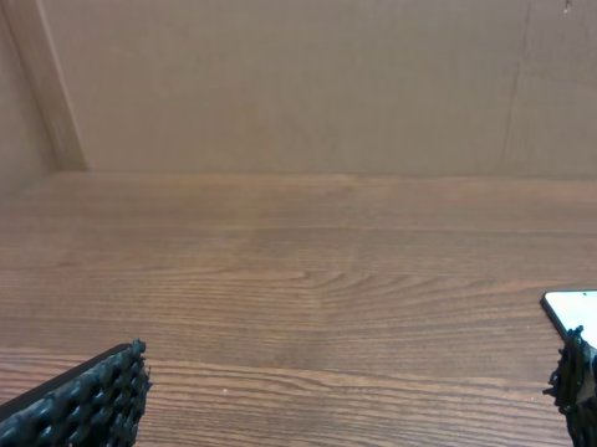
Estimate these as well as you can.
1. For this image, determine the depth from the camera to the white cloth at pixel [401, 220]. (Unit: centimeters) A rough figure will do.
can't see any white cloth
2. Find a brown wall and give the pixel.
[315, 87]
